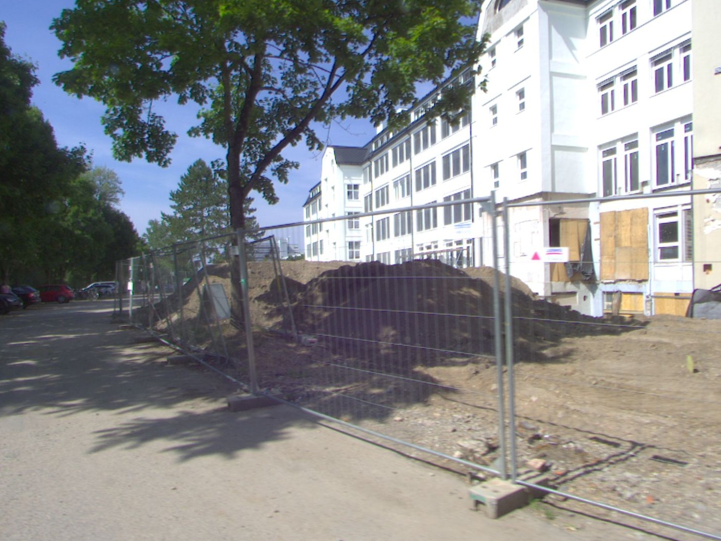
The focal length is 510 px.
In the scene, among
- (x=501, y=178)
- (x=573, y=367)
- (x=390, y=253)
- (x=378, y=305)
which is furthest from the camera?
(x=390, y=253)

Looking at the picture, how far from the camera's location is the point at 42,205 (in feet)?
67.1

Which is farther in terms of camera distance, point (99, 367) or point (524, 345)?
point (524, 345)

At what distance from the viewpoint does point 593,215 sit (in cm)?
3138

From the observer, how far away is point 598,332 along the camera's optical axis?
12.4m

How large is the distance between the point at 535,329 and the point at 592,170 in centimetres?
2275

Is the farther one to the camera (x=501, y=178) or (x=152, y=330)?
(x=501, y=178)

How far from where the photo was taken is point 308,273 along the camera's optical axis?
23.4 metres

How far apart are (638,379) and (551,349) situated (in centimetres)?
297

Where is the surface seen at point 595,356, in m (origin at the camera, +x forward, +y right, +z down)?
(9.52, 4.42, 1.55)

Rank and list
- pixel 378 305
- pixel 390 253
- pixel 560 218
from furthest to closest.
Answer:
pixel 390 253, pixel 560 218, pixel 378 305

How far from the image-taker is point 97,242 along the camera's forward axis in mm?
54302

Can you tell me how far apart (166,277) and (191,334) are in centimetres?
120

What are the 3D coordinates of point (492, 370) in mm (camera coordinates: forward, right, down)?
(8001, 2082, 1515)

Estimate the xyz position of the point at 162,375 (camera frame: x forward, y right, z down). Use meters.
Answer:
(8.00, -3.06, 1.56)

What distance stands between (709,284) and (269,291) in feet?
52.3

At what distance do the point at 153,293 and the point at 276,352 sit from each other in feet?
14.8

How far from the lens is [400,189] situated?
61264 mm

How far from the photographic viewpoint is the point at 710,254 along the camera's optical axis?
18.7 meters

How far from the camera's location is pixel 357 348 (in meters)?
10.5

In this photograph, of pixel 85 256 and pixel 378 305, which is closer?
pixel 378 305

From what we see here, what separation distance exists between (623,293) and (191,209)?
200 feet

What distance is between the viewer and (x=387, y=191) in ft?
215
